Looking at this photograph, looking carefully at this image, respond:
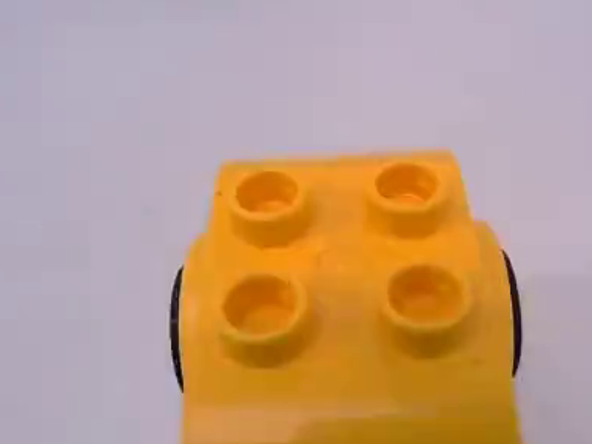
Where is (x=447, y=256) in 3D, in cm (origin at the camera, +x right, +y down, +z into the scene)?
(1.8, 0.4, 6.9)

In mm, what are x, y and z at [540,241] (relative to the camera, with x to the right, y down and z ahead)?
(73, 6, 175)

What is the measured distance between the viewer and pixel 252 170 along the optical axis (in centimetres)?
7.9

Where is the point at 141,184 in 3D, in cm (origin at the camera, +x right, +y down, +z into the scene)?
(-4.9, -1.2, 20.1)

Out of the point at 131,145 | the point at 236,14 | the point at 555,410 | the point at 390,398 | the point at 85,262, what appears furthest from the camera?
the point at 236,14

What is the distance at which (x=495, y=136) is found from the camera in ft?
0.646

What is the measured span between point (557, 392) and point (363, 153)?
0.311 ft

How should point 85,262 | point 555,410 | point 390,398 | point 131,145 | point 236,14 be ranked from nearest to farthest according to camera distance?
point 390,398 → point 555,410 → point 85,262 → point 131,145 → point 236,14

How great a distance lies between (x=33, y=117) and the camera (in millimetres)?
220

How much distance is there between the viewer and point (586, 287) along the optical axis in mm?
166

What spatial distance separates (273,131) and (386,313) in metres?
0.151

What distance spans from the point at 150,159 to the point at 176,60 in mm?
43

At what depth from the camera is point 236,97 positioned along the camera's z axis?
21.6 cm

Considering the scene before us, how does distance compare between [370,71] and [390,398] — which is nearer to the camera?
[390,398]

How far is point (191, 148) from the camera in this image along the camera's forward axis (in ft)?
0.677

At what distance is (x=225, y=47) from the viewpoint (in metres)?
0.229

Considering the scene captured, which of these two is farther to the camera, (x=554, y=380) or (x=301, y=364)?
(x=554, y=380)

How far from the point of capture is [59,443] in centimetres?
16.1

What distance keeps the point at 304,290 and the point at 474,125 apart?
0.498 feet

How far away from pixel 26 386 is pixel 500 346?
14.7 centimetres

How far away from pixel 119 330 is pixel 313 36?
12.5 centimetres

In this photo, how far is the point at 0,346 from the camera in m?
0.177

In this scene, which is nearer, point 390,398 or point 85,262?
point 390,398
